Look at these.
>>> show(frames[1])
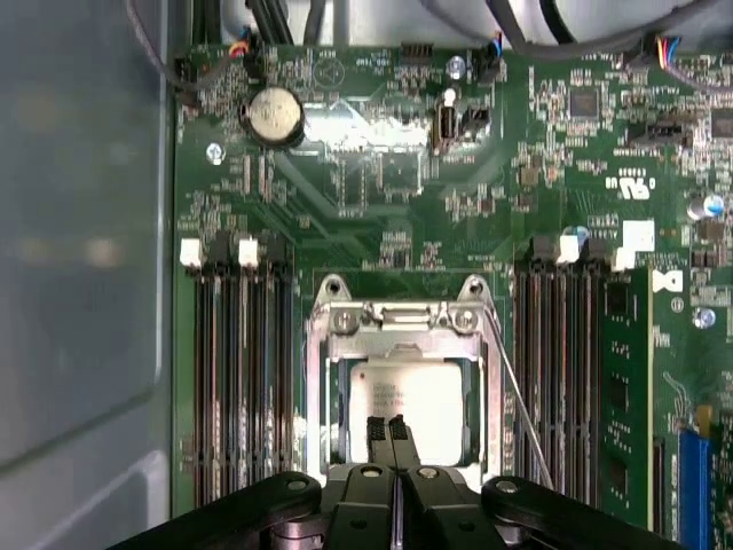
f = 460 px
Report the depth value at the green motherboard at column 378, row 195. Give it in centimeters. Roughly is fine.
18 centimetres.
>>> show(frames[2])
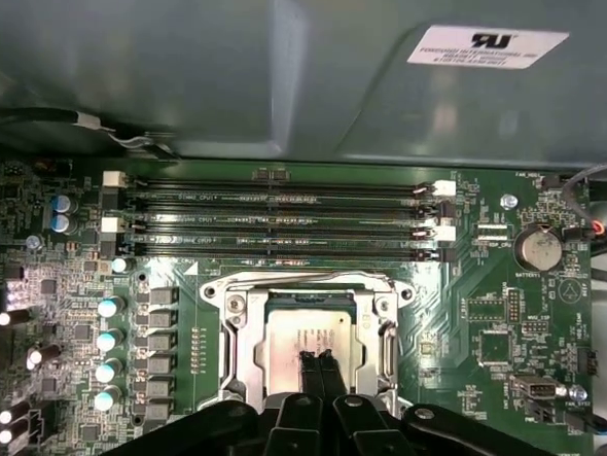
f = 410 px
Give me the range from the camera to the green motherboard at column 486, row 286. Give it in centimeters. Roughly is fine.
21 centimetres.
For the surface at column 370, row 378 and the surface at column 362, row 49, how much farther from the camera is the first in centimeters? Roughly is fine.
10 centimetres.
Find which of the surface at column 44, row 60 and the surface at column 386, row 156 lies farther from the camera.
The surface at column 386, row 156.
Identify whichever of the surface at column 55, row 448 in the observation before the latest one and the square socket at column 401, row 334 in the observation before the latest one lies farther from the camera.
The square socket at column 401, row 334 in the observation before the latest one.
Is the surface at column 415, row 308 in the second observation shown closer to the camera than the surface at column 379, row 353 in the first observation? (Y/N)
N.
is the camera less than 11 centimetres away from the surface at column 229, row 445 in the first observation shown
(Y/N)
N.
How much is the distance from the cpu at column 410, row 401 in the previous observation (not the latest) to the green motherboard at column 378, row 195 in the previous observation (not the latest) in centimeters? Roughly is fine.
8 centimetres.
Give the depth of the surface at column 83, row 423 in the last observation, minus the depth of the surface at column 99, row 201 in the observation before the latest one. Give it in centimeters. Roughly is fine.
5 centimetres.
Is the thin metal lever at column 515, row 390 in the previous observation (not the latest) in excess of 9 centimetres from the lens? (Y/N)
Y.
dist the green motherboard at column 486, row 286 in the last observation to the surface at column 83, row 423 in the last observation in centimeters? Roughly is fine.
21 centimetres.
